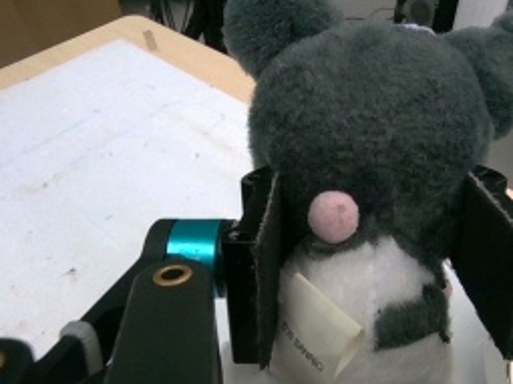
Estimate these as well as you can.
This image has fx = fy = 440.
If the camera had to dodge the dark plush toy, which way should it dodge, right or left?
Left
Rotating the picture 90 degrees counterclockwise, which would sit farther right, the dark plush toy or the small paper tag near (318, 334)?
The small paper tag
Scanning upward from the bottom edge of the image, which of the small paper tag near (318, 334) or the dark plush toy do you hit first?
The small paper tag
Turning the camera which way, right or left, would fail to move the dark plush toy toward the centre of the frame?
Left
